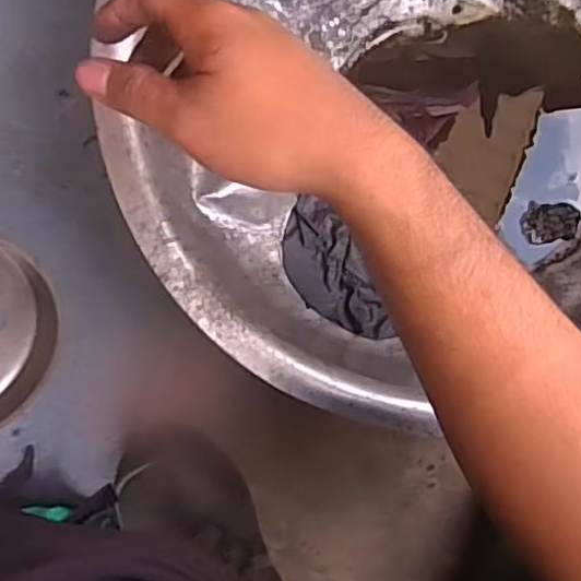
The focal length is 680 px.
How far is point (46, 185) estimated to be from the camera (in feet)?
2.090

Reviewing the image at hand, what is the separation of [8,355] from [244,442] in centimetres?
23.4

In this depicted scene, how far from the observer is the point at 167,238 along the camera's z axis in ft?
1.525

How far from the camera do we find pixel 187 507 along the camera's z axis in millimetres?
594

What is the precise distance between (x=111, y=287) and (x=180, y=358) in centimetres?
8.7

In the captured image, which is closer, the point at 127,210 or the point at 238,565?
the point at 127,210

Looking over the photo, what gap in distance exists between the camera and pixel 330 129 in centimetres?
27.9

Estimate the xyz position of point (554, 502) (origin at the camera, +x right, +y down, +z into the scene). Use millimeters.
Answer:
(108, 87, 263)

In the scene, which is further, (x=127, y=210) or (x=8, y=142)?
(x=8, y=142)

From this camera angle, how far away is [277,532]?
0.645 metres

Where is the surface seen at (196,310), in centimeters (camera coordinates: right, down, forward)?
(-5.7, 1.3, 46.3)

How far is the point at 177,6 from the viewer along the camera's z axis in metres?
0.306

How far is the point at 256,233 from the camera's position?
1.933 feet

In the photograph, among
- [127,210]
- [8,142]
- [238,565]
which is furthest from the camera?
[8,142]

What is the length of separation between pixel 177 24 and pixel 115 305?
1.250 feet

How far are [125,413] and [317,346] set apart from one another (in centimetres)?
20.9

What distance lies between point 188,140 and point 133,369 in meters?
0.391

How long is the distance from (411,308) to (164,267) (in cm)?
21.9

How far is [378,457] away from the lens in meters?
0.643

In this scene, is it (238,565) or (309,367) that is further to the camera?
(238,565)

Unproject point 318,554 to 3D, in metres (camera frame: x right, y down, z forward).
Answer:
(0.031, 0.249, 0.648)

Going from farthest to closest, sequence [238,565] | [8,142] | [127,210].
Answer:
[8,142], [238,565], [127,210]

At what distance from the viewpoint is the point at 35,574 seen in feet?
0.870
